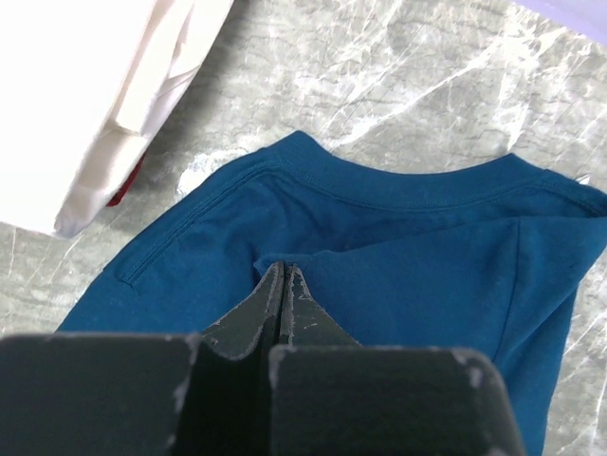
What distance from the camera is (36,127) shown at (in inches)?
5.84

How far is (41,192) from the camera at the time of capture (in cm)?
14.6

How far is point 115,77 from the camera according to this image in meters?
0.155

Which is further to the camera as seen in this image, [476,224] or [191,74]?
[476,224]

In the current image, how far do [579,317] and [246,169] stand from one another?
251 mm

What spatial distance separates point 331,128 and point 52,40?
0.148m

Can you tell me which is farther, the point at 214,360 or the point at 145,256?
the point at 145,256

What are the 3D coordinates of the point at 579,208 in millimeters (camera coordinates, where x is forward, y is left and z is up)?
(240, -181, 14)

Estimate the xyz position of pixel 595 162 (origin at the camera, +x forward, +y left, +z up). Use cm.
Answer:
(25.1, -20.1, 4.6)

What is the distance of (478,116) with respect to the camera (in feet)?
0.794

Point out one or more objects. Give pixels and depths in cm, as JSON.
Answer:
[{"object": "collar", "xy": [409, 180], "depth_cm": 23.8}]

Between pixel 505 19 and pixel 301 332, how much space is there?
261mm

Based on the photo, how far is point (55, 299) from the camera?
225mm

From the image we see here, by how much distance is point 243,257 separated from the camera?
220mm

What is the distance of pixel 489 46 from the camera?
0.787ft

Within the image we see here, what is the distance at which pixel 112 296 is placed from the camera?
223 mm

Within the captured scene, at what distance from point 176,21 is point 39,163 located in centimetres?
9.0

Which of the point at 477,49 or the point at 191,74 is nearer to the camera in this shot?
the point at 191,74
